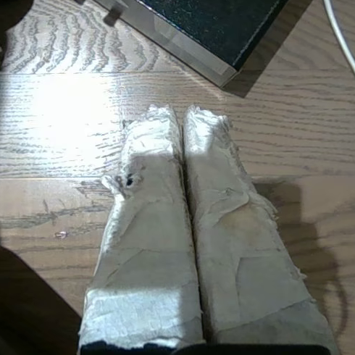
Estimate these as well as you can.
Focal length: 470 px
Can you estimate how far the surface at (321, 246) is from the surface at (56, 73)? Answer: Straight line: 39.1 centimetres.
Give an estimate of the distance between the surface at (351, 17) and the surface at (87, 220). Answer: About 40.5 centimetres, straight-line.
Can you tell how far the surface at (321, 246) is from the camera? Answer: It's about 60.0 centimetres away.
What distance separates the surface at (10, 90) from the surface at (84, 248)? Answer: About 21.9 centimetres.
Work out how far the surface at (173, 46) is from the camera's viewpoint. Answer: About 50.8 centimetres from the camera.
